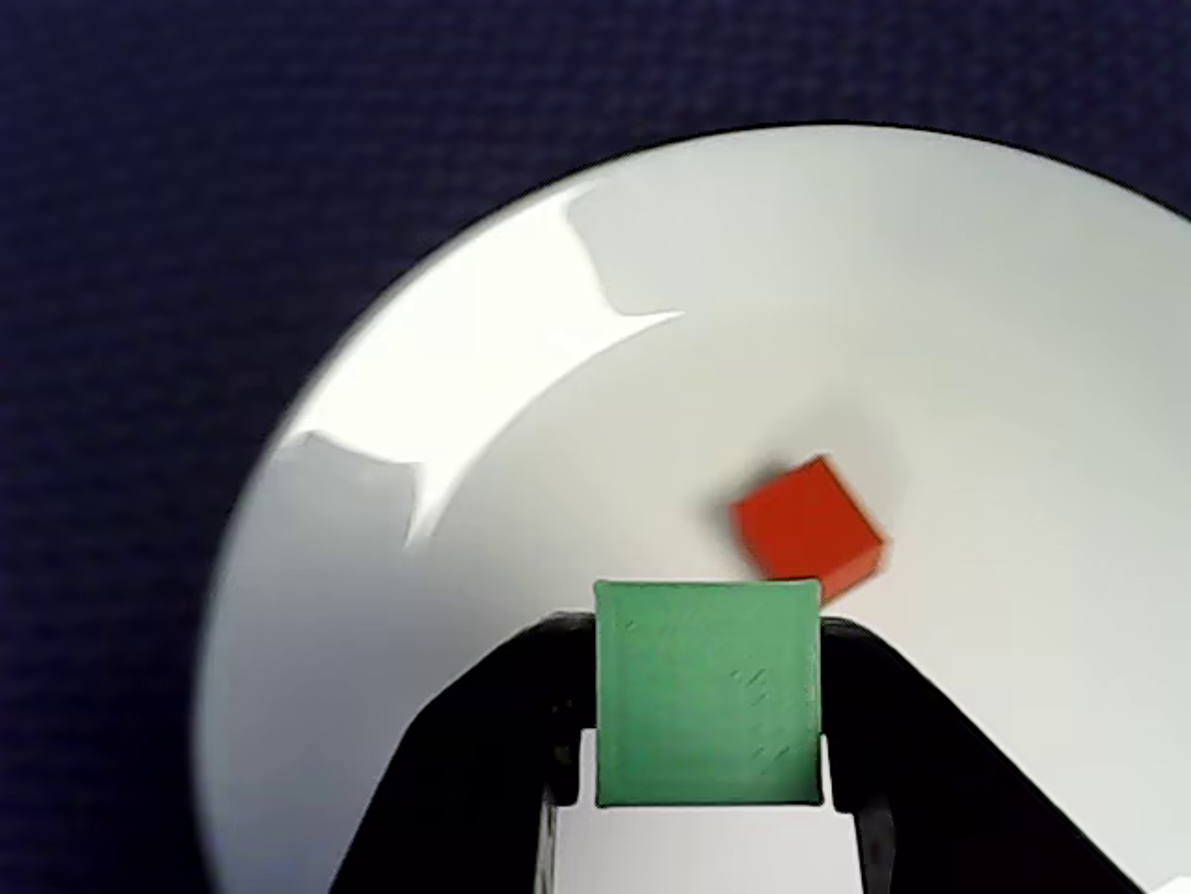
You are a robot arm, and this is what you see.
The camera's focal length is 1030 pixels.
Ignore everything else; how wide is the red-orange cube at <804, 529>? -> 0.9 in
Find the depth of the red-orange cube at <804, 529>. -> 8.0 in
